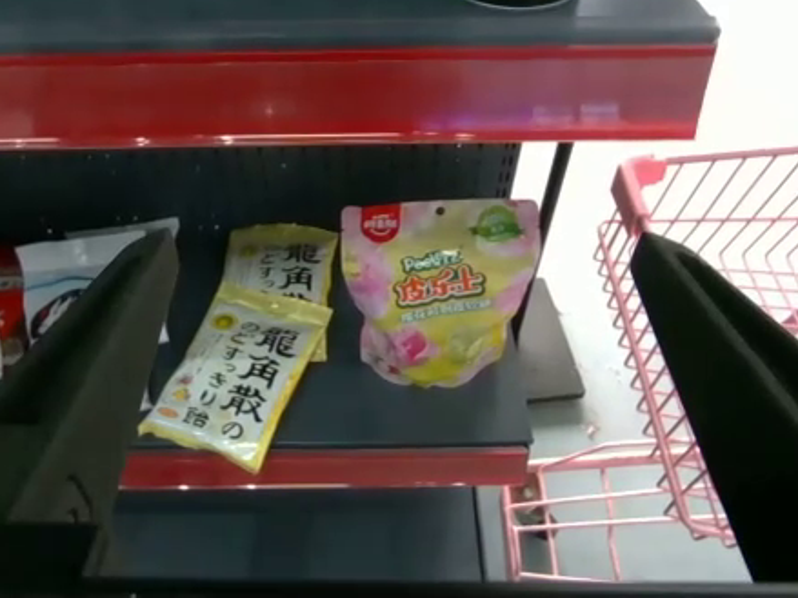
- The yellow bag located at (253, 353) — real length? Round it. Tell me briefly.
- That's around 18 cm.
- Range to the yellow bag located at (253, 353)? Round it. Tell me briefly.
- I'd say 61 cm.
